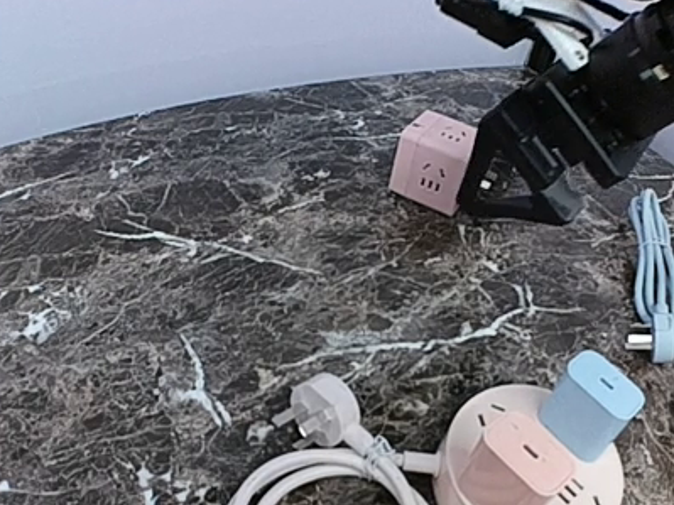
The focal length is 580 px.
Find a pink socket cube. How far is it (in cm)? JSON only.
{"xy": [434, 144], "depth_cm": 43.9}
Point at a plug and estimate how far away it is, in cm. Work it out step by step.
Pixel: (326, 414)
Edge pixels: (292, 392), (350, 431)
Size in pixels = √((350 - 292)² + (431 - 392)²) = 70 px
Real size ≈ 3.7 cm
Distance from the camera = focal length · real size / size in pixels = 580 · 3.7 / 70 = 30.7 cm
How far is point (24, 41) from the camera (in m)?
0.413
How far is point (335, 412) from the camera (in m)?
0.280
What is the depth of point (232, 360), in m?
0.331
